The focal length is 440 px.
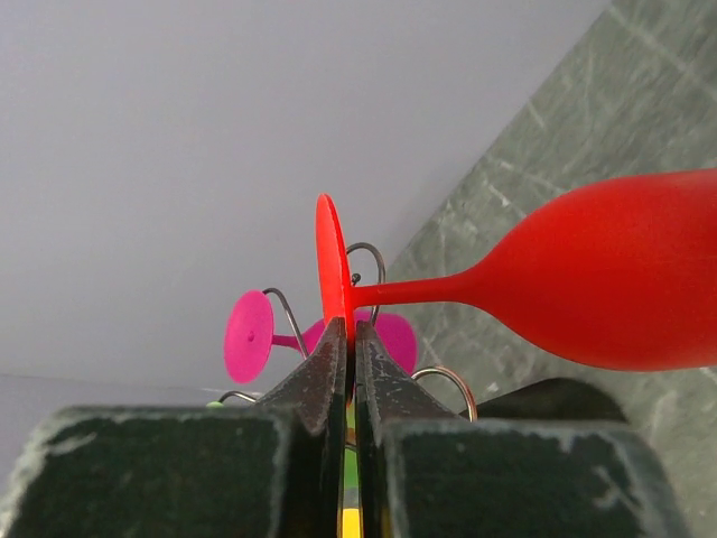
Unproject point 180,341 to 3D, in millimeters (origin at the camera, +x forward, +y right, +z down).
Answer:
(662, -267, 105)

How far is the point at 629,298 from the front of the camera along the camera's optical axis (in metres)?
0.154

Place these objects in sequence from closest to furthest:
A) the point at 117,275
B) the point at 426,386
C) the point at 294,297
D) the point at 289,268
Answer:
the point at 117,275 < the point at 426,386 < the point at 289,268 < the point at 294,297

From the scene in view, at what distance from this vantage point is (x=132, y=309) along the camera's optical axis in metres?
0.591

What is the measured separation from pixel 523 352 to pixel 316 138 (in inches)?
14.38

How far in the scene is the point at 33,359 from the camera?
571 millimetres

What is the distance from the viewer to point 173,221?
0.534 m

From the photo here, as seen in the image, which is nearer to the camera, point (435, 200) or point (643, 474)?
point (643, 474)

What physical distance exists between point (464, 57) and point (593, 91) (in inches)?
6.83

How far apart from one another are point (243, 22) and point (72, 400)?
1.734 ft

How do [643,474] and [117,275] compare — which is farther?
[117,275]

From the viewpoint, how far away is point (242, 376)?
34.8 centimetres

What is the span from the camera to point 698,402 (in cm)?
40.1

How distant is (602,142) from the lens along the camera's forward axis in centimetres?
53.3

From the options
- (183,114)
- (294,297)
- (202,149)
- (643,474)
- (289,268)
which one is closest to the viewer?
(643,474)

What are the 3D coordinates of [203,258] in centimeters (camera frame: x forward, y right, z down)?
(58.7, -20.6, -1.8)

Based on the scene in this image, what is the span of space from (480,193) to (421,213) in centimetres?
9.6

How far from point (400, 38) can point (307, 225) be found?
0.869 ft

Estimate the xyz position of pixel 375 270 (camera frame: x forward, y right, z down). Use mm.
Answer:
(740, 31, -2)

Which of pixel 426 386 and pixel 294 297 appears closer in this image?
pixel 426 386

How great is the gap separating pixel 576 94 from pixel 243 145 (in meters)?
0.436

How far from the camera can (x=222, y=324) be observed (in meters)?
0.676

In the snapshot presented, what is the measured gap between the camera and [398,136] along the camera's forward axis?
585mm
